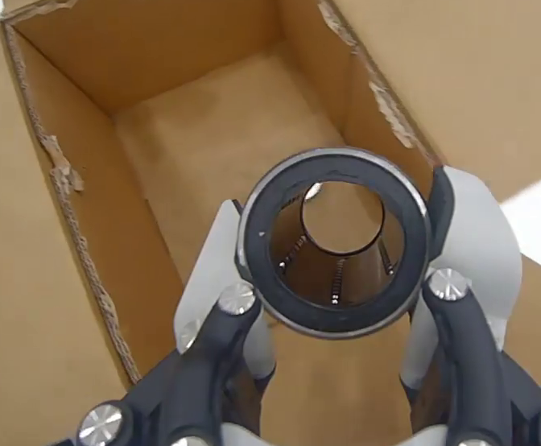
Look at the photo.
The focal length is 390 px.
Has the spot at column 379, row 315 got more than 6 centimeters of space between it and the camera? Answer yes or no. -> yes
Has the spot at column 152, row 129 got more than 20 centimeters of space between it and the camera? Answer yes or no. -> yes
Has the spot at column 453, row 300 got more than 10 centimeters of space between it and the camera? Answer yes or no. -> no
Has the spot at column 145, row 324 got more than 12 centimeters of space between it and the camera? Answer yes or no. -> yes
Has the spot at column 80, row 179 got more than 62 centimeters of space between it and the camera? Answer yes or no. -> no
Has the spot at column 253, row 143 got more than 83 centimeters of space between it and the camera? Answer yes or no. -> no
